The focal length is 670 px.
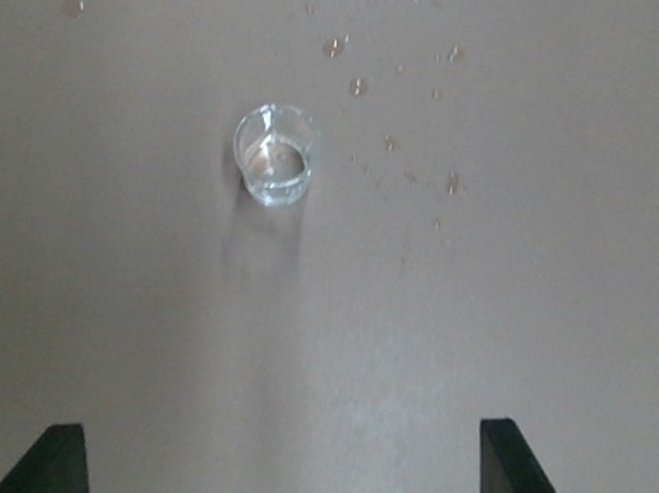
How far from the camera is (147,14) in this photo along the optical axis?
1.491 feet

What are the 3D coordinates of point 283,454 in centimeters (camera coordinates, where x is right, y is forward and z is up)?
(-2.7, 41.0, -12.3)

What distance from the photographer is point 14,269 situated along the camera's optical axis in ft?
1.369

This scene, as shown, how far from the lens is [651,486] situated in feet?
1.383

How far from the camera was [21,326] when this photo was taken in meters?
0.412

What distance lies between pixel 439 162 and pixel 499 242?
6.6cm

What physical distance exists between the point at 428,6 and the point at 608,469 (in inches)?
13.02

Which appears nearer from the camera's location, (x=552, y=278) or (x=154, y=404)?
(x=154, y=404)

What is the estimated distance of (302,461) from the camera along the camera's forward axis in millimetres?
410

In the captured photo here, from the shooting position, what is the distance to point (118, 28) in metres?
0.451

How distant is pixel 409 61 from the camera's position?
0.462 meters

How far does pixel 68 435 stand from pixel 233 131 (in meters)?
0.320

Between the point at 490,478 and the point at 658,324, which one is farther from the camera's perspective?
the point at 658,324

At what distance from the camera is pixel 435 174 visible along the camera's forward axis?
0.448m

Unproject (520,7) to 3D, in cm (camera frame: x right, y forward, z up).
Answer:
(14.0, 47.6, 17.5)

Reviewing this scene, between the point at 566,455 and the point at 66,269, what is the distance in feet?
1.085

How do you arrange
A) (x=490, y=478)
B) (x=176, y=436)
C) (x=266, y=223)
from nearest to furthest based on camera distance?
(x=490, y=478)
(x=176, y=436)
(x=266, y=223)

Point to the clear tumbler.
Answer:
(276, 154)
